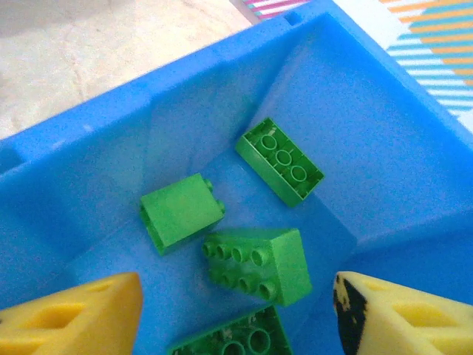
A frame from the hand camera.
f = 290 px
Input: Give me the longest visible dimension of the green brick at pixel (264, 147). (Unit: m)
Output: ~0.064 m.
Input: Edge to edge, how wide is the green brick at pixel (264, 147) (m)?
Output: ~0.035 m.
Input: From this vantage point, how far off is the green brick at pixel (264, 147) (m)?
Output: ~0.214 m.
